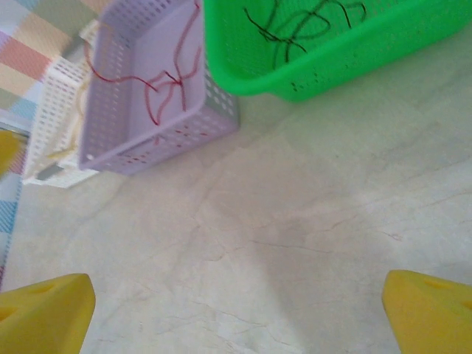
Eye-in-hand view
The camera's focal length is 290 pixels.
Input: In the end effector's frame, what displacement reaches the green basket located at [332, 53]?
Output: right: 0.074 meters; up: 0.061 meters; forward: 0.172 meters
